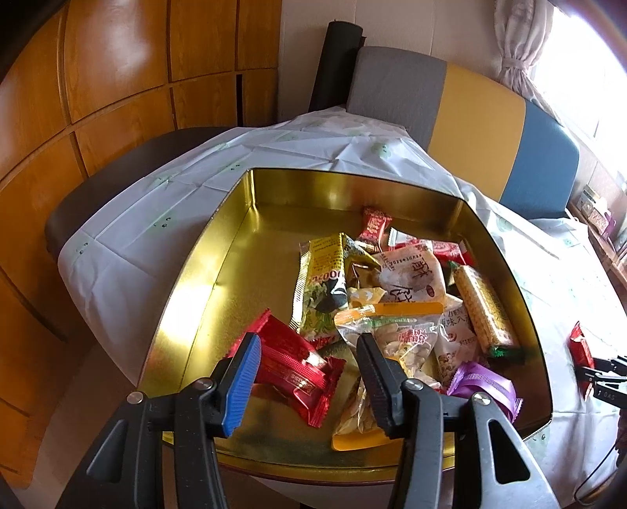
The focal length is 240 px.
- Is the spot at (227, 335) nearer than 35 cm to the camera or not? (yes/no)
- Yes.
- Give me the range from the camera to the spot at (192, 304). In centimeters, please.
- ~16.5 cm.
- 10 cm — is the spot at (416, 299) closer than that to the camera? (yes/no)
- No.
